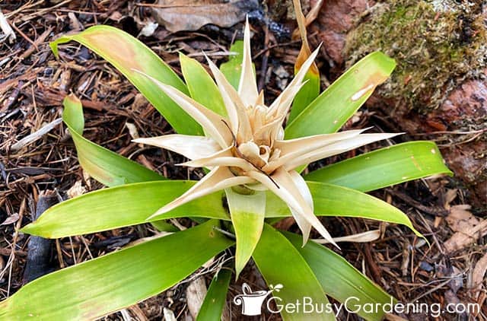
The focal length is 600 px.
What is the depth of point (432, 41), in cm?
61.4
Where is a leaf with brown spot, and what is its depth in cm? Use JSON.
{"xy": [138, 61], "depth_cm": 54.6}
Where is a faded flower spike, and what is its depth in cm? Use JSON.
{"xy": [253, 142], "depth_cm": 44.8}
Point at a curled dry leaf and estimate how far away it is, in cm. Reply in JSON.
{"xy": [354, 237], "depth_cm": 58.5}
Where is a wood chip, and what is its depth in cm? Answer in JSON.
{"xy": [36, 135], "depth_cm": 62.7}
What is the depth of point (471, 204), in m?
0.66
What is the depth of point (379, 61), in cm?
57.0
